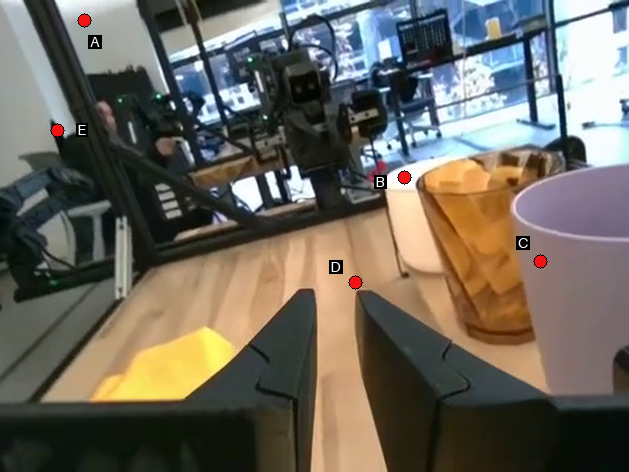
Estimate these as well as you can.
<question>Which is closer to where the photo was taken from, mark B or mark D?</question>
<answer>mark B</answer>
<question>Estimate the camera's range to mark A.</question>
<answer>416.6 centimeters</answer>
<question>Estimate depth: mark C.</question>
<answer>15.1 centimeters</answer>
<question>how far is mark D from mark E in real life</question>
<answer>413.3 centimeters</answer>
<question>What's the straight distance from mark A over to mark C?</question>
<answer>514.5 centimeters</answer>
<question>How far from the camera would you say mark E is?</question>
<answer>376.0 centimeters</answer>
